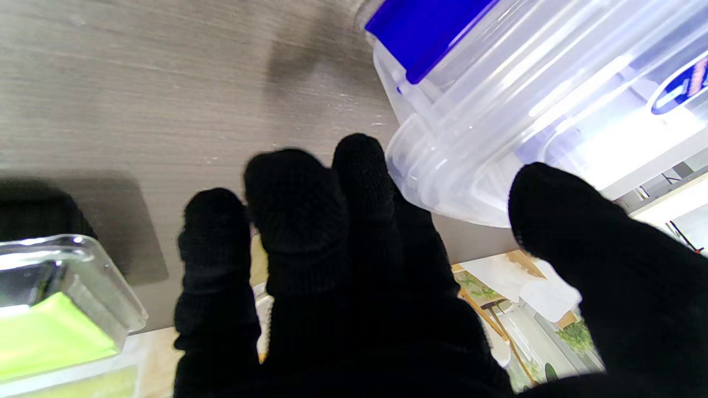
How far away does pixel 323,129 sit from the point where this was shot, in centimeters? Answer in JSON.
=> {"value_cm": 17.7}
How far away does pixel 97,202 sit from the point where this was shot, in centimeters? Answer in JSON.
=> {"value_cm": 16.5}
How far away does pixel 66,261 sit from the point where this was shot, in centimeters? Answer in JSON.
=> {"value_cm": 13.5}
